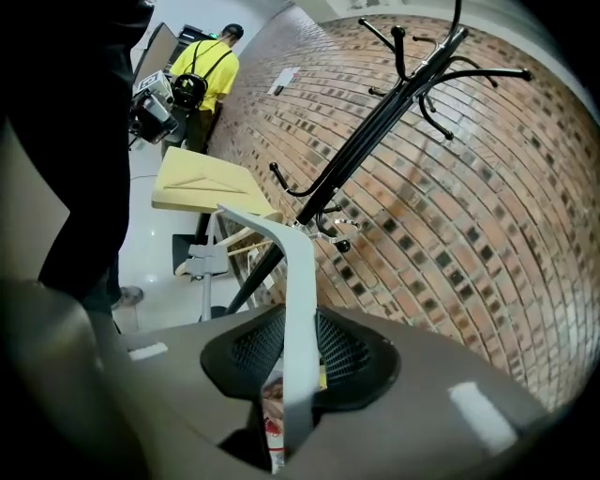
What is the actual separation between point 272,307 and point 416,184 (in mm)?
540

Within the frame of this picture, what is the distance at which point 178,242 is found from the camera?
3.227 feet

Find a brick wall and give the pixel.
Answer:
(487, 217)

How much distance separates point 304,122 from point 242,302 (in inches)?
39.07

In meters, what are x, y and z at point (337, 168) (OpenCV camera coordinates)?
(0.068, -0.133, 0.259)

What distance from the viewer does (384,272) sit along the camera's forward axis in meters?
0.45

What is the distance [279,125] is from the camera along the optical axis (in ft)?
2.72

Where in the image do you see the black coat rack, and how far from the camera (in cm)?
(375, 131), 20.7 cm

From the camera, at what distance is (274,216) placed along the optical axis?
0.35 m

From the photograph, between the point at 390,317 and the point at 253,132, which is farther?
the point at 253,132

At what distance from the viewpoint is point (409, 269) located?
399 mm

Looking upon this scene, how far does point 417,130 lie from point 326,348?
0.66 m

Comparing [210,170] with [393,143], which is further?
[210,170]

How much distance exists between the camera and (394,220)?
43.4cm

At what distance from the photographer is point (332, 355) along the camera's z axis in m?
0.08

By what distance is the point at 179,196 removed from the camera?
17.60 inches

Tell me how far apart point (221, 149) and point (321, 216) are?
2.13 metres

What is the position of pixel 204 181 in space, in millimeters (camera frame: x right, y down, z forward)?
(-497, -277, 609)

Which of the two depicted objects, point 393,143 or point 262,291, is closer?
point 393,143
